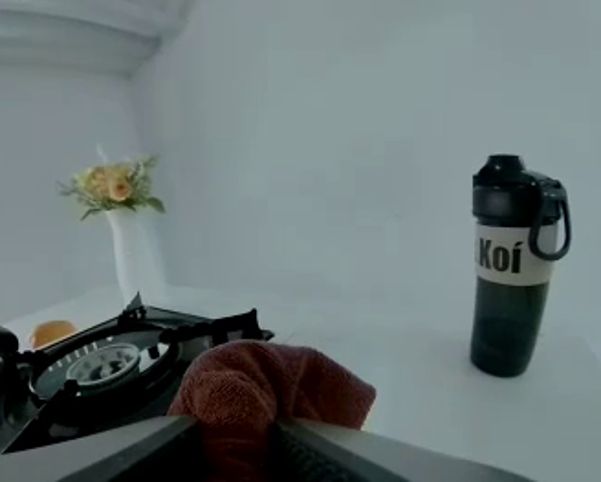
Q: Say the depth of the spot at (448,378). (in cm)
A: 27.1 centimeters
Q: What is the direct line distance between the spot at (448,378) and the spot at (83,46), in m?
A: 1.862 meters
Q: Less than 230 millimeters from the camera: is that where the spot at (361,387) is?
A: Yes
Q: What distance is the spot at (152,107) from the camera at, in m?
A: 1.360 meters
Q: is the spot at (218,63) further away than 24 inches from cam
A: Yes
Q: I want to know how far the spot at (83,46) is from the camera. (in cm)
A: 101.8 centimeters
